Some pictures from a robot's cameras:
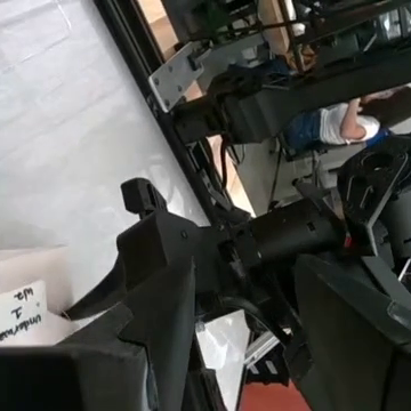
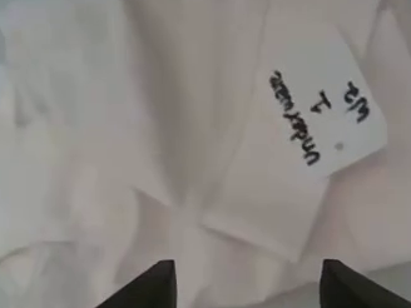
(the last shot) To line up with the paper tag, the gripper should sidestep right.
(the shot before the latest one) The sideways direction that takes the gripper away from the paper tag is right.
